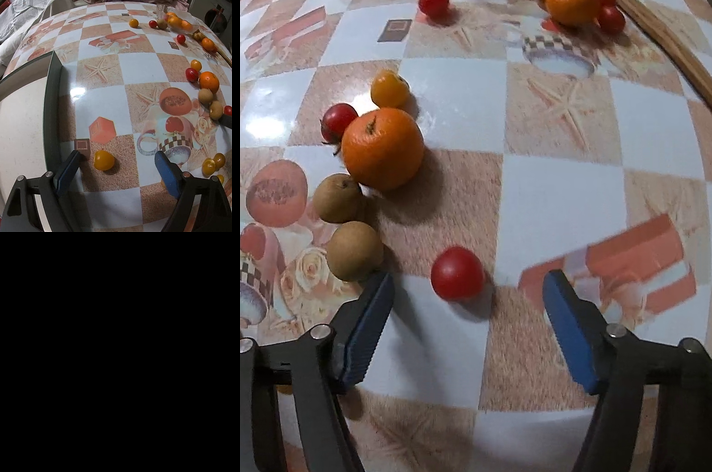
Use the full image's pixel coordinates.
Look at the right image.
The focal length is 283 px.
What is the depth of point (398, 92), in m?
0.14
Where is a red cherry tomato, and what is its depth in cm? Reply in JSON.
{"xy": [457, 272], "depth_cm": 10.7}
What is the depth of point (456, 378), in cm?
11.3
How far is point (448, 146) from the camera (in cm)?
14.1
